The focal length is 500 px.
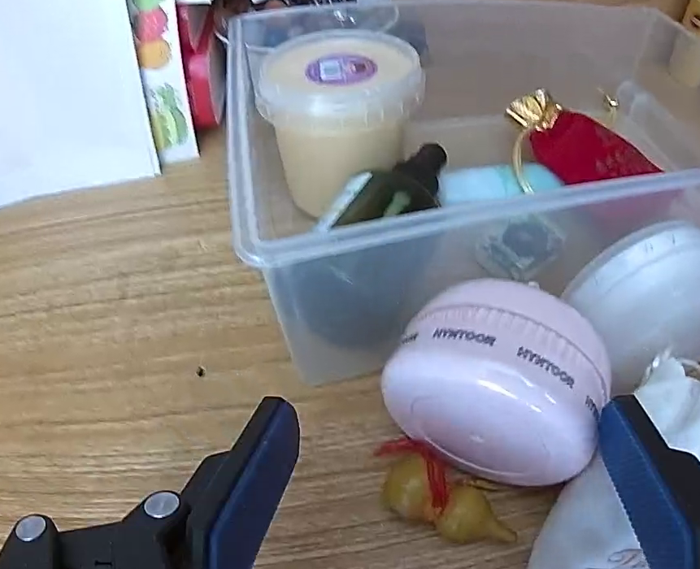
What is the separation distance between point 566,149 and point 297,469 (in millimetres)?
182

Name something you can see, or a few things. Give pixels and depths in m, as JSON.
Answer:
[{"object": "pink round case", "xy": [501, 390], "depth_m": 0.104}, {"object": "dark green bottle", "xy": [385, 197], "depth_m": 0.166}, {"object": "wooden counter", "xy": [69, 334], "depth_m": 0.187}, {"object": "cream tub", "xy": [337, 107], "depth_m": 0.170}, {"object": "red drawstring bag", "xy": [581, 146], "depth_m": 0.213}, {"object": "small yellow gourd charm", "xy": [442, 501], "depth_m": 0.129}]

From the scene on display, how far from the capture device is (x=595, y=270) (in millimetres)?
135

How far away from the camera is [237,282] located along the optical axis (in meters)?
0.20

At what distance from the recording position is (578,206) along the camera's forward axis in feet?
0.40

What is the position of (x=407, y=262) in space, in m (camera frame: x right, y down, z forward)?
(0.015, -0.006, 0.126)

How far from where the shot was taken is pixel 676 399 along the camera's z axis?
10.8 centimetres

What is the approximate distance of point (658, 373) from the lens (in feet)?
0.39

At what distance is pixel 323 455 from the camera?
0.15 meters

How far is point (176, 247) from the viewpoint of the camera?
0.709ft

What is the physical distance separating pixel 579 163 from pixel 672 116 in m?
0.11

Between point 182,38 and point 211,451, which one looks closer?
point 211,451

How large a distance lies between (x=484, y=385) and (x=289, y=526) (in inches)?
3.11

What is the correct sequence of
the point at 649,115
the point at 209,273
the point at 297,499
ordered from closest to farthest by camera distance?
the point at 297,499
the point at 209,273
the point at 649,115

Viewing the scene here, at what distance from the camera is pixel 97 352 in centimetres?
18.1

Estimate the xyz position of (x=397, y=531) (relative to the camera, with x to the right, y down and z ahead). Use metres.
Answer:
(0.011, 0.074, 0.138)

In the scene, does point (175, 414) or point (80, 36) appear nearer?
point (175, 414)

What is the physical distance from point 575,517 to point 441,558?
0.04 meters
